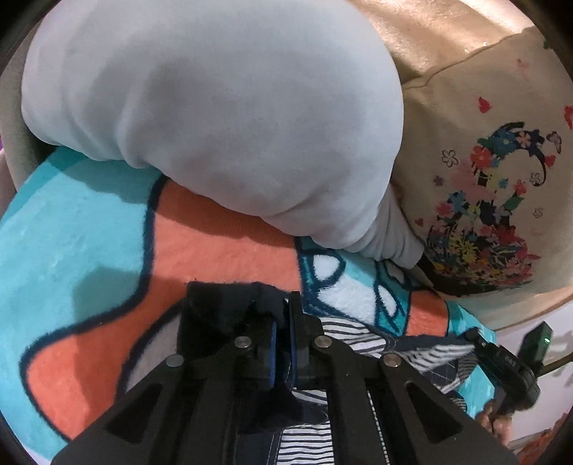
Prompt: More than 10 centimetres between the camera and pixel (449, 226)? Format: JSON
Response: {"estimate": true}

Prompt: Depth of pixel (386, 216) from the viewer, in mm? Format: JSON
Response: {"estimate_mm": 167}

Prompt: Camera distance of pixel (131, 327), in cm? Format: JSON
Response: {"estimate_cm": 10.8}

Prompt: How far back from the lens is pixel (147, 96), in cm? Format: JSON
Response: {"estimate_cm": 6.1}

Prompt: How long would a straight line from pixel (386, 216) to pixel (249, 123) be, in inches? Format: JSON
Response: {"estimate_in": 5.3}

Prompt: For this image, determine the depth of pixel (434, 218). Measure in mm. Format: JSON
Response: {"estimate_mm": 149}

